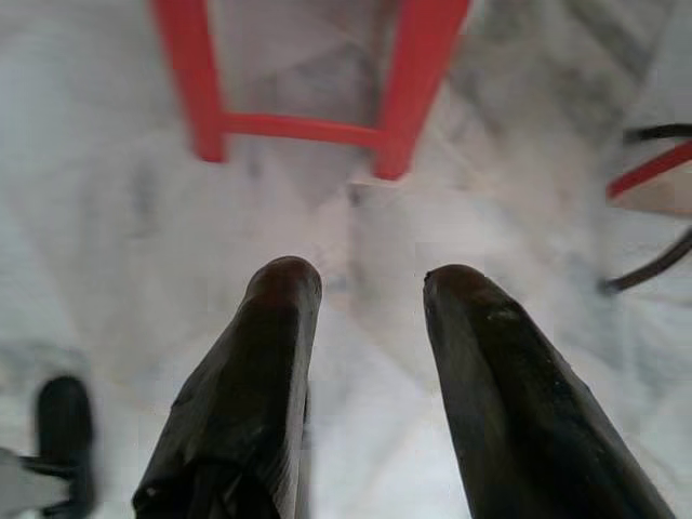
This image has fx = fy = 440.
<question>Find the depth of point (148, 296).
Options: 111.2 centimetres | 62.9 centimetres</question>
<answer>62.9 centimetres</answer>
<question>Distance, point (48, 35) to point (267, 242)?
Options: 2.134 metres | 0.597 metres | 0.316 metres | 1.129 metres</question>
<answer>0.597 metres</answer>
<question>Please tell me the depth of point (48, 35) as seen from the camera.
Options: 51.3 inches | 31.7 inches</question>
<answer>31.7 inches</answer>
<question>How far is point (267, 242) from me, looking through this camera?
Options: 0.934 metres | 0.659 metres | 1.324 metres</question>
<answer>0.659 metres</answer>
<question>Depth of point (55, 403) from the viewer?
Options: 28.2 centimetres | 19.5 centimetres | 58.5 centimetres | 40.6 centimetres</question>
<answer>58.5 centimetres</answer>
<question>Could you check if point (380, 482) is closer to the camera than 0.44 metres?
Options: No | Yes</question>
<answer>No</answer>
